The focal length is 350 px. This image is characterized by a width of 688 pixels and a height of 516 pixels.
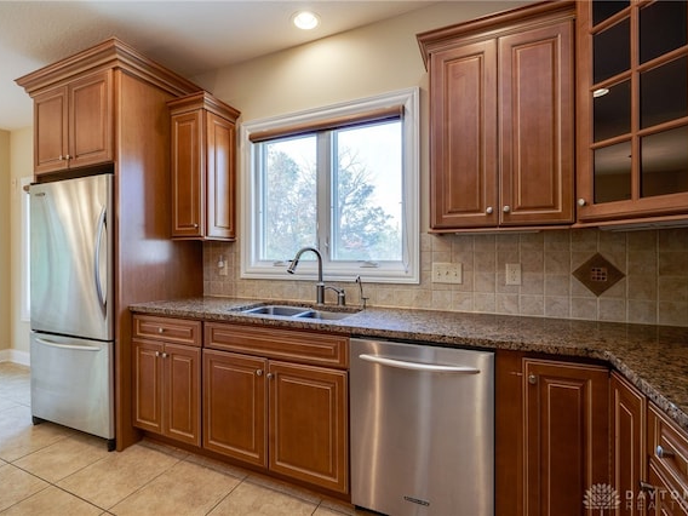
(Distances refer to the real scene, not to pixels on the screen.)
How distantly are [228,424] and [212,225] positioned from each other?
1355mm

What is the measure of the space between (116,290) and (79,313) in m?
0.35

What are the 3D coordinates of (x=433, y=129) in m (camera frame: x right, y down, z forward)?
(0.47, -0.68, 1.89)

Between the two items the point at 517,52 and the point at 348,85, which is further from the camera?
the point at 348,85

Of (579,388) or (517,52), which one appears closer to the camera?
(579,388)

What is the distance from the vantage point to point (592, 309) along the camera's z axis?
6.14ft

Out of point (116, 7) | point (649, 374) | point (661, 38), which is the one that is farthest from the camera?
point (116, 7)

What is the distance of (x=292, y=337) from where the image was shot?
185cm

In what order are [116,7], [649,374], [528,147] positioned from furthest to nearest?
[116,7], [528,147], [649,374]

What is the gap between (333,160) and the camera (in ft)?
8.33

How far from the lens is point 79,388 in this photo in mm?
2325

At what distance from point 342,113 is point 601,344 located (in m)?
1.97

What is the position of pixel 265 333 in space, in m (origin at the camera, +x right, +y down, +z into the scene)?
(-0.43, 0.41, 1.91)

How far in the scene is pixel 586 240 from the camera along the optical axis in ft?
6.16

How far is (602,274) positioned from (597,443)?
890 mm

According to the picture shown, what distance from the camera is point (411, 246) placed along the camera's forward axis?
2.25 m

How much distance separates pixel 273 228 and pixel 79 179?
1.33m

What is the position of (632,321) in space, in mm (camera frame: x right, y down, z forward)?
(1429, 315, 1805)

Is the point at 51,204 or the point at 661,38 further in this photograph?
the point at 51,204

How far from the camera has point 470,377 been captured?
1492 mm

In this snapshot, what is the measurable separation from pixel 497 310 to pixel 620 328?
0.55m

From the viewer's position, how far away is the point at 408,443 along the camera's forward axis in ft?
5.25

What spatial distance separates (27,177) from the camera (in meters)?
4.03
